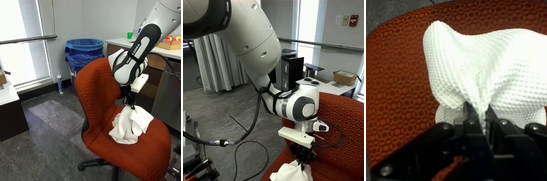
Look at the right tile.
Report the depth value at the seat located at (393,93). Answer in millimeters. roughly 404 millimeters
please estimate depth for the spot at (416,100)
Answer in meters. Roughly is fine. roughly 0.40 meters
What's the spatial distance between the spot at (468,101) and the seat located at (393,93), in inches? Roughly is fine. roughly 11 inches
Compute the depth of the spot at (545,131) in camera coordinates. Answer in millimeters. roughly 120 millimeters
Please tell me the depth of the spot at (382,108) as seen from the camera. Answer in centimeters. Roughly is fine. roughly 40 centimeters
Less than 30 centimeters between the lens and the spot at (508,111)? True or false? true
